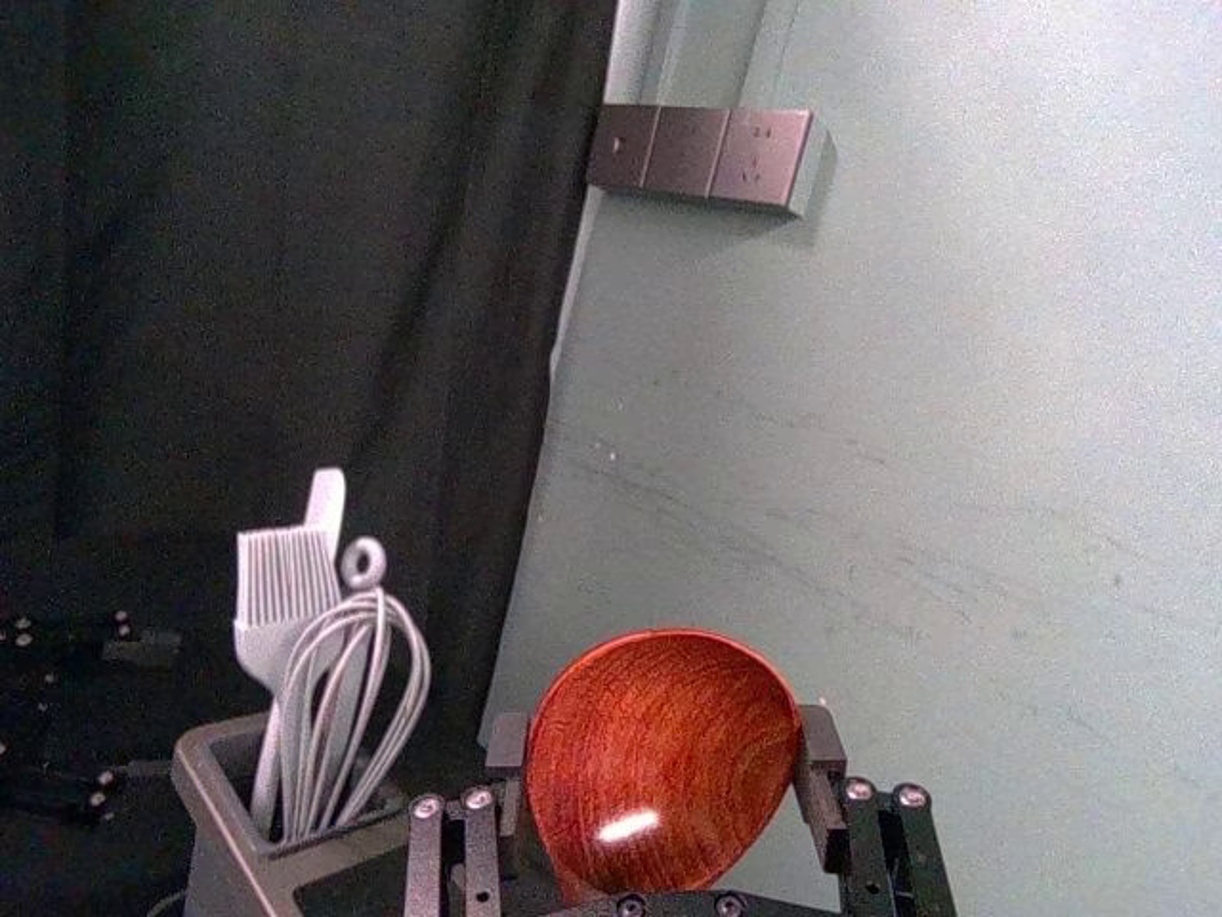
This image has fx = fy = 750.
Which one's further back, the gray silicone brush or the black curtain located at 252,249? black curtain
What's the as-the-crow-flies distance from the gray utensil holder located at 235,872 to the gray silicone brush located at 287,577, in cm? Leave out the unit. 9.1
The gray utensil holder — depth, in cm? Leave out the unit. 22.8
